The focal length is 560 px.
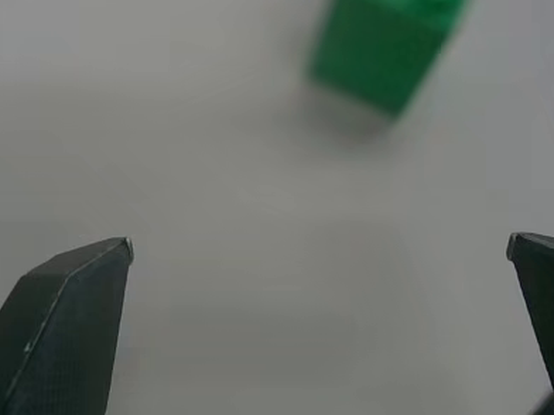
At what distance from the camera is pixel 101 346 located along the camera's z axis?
0.08 meters

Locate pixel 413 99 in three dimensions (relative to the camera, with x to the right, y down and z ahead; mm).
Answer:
(36, -29, 150)

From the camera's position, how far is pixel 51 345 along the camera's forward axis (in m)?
0.07

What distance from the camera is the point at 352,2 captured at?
0.14m

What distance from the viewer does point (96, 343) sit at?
0.08 meters

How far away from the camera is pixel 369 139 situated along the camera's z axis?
6.02 inches

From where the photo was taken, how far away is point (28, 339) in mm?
63

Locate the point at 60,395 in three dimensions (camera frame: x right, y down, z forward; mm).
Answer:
(-27, 23, 67)

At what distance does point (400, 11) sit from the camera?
0.13m

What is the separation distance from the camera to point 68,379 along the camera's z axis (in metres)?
0.07

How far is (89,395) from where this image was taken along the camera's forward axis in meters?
0.08

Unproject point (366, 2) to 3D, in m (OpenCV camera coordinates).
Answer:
(0.022, -0.050, 0.136)
